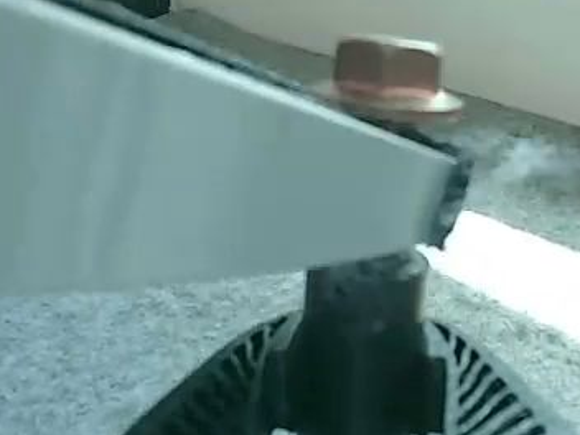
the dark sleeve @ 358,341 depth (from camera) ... 4.4in
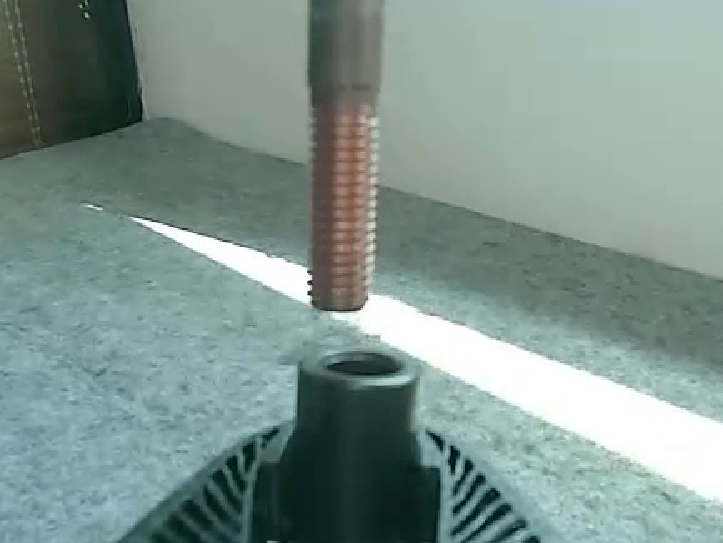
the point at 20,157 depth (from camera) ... 26.7in
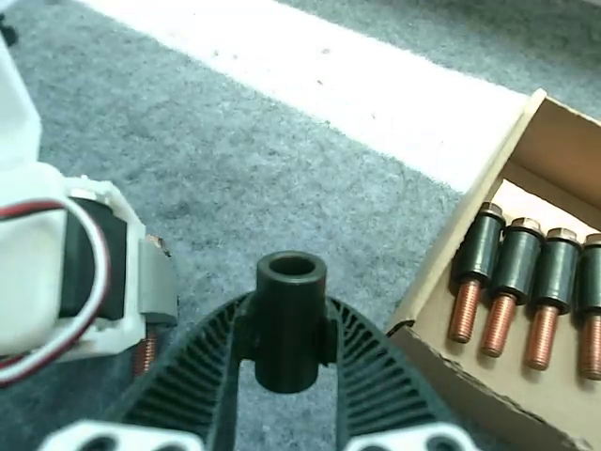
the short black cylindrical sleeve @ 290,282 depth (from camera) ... 4.1in
